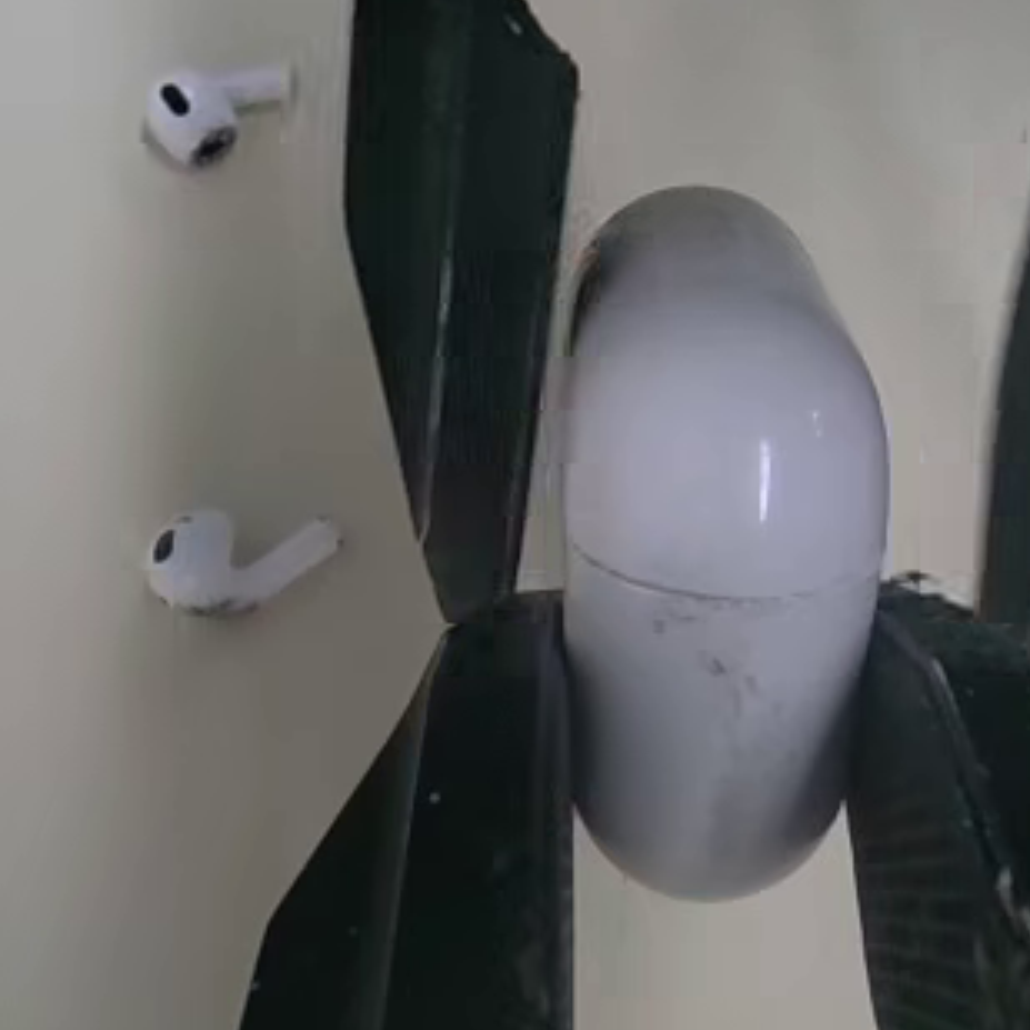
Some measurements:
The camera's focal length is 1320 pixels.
How wide is the white earbud case at (725,555) where the fingers would close on it (mm)? No need to be exact.
Answer: 20
How long is it, the white earbud case at (725,555) (mm)? No need to be exact.
Answer: 52
